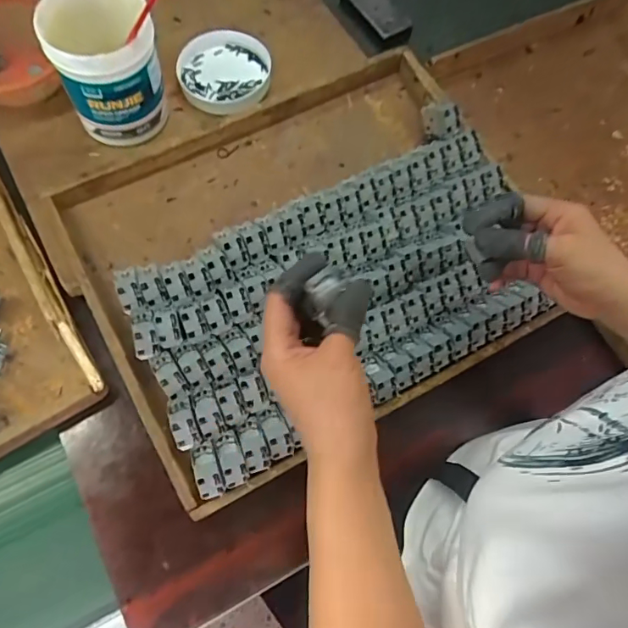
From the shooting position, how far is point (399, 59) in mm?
646

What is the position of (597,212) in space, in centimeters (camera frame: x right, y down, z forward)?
(35.9, -12.8, 65.2)

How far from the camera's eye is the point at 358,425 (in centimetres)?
32.5

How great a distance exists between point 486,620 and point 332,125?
573mm

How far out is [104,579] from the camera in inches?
18.92

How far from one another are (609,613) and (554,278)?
0.299 meters

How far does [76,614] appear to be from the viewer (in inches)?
18.32

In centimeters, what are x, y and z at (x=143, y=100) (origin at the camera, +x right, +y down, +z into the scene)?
(-19.9, -24.9, 57.6)

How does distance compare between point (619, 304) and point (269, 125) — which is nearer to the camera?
point (619, 304)

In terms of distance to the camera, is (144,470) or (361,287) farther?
(144,470)

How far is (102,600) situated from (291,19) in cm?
77.1

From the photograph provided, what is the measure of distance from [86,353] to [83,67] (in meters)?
0.302

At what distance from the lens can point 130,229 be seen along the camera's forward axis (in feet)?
1.879

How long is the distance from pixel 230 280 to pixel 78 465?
0.255m

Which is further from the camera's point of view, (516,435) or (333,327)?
(516,435)

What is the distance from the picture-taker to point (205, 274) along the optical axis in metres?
0.508

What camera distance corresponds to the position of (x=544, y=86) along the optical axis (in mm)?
732

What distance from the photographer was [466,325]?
53.1 centimetres

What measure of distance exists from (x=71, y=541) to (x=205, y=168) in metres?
0.449

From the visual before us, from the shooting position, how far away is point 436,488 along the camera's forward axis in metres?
0.447

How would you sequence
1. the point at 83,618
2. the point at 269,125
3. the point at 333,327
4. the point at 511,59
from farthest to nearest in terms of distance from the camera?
the point at 511,59
the point at 269,125
the point at 83,618
the point at 333,327

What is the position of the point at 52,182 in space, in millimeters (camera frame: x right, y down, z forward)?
(-321, -161, 598)

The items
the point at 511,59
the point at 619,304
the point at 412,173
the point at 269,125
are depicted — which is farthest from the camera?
the point at 511,59
